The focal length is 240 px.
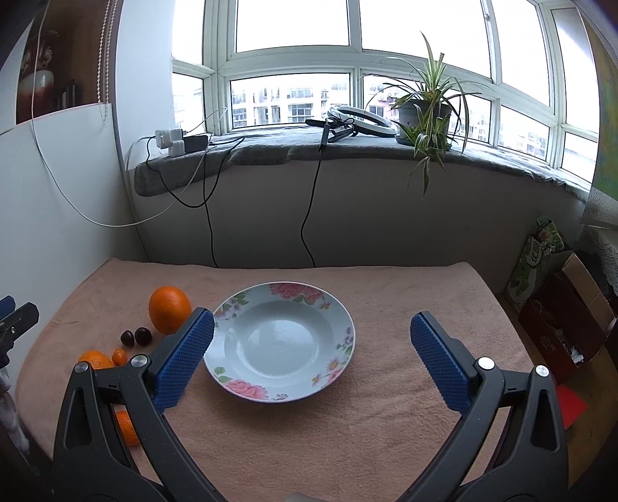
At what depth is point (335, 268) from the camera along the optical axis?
16.20 inches

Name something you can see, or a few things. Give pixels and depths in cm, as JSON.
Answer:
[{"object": "empty bowl", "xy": [336, 366], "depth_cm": 22.1}]

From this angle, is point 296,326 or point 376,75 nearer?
point 296,326

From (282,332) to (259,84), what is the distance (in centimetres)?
123.6

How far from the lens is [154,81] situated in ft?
1.651

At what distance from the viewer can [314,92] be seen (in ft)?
3.487

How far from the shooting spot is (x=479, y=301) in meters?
0.308

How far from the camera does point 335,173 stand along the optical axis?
0.470 m

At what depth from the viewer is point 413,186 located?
47.5 cm

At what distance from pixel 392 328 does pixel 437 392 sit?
11.1 centimetres

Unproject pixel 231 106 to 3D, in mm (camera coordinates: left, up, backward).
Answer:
(425, 747, -1085)

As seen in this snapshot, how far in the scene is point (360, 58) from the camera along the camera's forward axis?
2.953 ft

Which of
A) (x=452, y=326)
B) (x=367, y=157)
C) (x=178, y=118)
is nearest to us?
(x=452, y=326)

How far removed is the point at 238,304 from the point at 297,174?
0.289 metres

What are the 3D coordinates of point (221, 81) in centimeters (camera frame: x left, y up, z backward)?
(46.7, 85.5, -97.1)

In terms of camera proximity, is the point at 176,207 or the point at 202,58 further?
the point at 202,58

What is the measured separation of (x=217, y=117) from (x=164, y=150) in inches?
26.10

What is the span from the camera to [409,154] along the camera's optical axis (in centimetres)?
44.3
